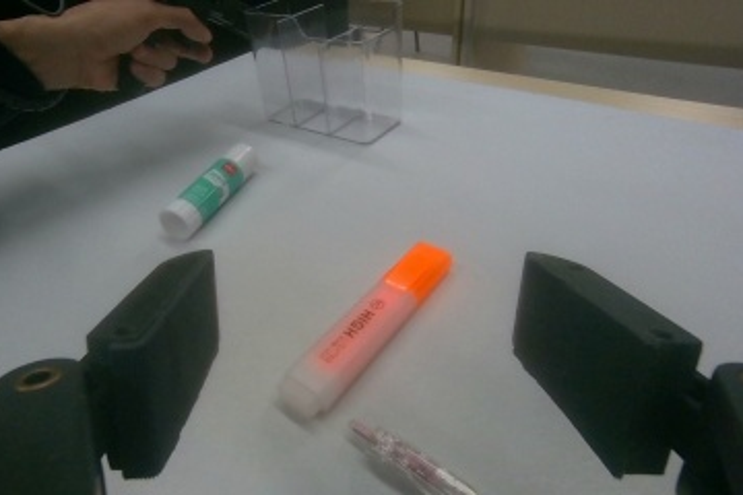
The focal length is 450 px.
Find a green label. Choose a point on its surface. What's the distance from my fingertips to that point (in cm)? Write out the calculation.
Where the fingertips would meet: pixel (361, 274), depth ≈ 11.2 cm
Green label: pixel (217, 182), depth ≈ 32.5 cm
Ahead = object depth - fingertip depth = 32.5 - 11.2 = 21.3 cm
Right of the fingertips ≈ -8.7 cm
Down from the fingertips ≈ -5.4 cm
Distance = √(ahead² + right² + down²) = √(21.3² + (-8.7)² + (-5.4)²) = 23.6 cm
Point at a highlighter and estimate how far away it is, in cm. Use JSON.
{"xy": [325, 372], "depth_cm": 19.7}
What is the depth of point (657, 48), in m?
1.316
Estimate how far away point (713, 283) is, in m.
0.231
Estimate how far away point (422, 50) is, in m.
2.594
